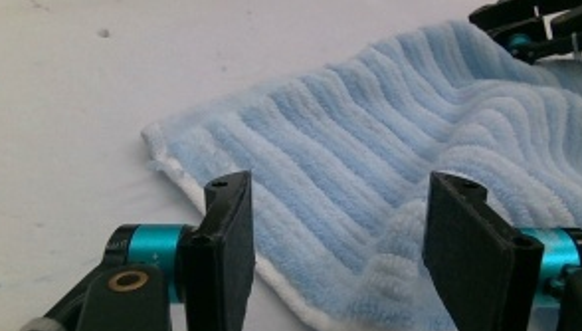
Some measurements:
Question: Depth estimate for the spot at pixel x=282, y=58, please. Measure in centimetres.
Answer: 23.1 centimetres

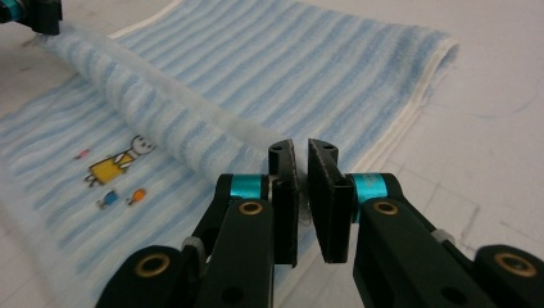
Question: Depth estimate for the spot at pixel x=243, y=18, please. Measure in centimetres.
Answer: 28.0 centimetres

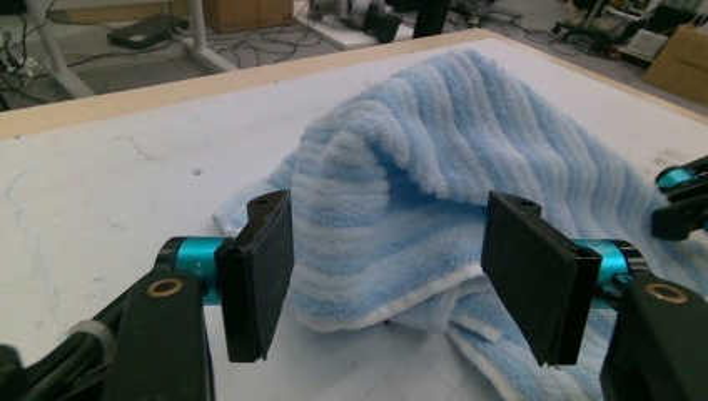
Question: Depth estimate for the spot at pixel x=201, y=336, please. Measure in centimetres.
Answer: 5.3 centimetres

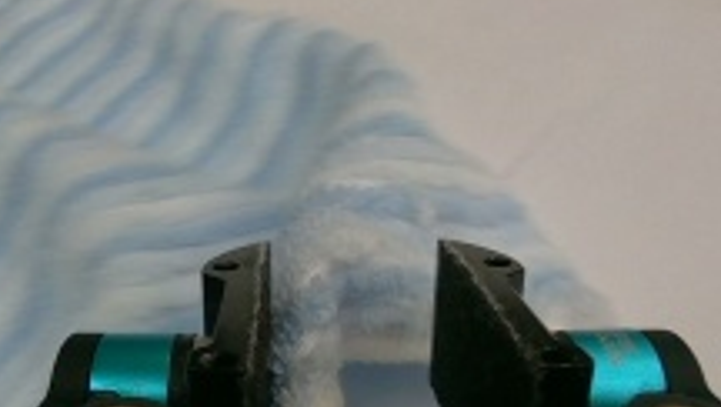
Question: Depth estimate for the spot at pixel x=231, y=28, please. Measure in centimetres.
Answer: 22.1 centimetres

